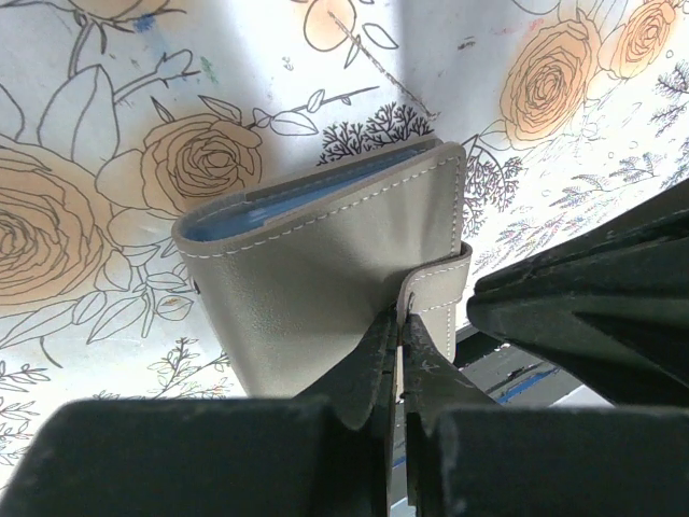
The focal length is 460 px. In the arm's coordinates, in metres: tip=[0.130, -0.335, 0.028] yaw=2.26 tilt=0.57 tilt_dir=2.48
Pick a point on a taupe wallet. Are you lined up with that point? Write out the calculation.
Taupe wallet: at (324, 245)
Going straight down, the gripper lands at: (370, 286)
Error right in the picture: about -0.020 m
Error up in the picture: about 0.040 m
Picture right, in the arm's axes = (cos(yaw), sin(yaw)) = (cos(2.26), sin(2.26)) = (-0.636, 0.772)
Picture up, in the arm's axes = (-sin(yaw), cos(yaw)) = (-0.772, -0.636)
Move = error right * picture right + error up * picture up = -0.020 * (-0.636, 0.772) + 0.040 * (-0.772, -0.636) = (-0.018, -0.041) m
Target = tip + move = (0.130, -0.335) + (-0.018, -0.041) = (0.112, -0.376) m
Distance to move = sqrt((-0.018)^2 + (-0.041)^2) = 0.045 m
Lined up (within 0.02 m)? 0.045 >= 0.02, so no
